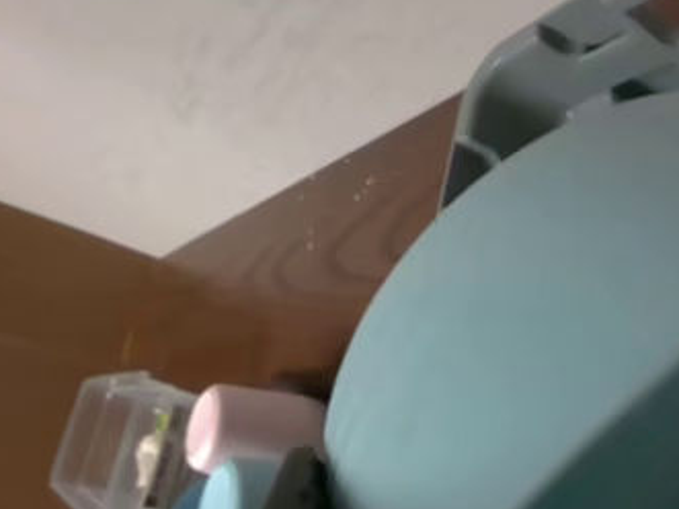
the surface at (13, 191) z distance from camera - 1.035 meters
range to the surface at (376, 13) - 0.408 meters
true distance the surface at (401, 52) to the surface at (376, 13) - 0.039 meters
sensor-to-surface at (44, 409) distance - 1.121 meters
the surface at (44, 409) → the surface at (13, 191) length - 0.364 meters
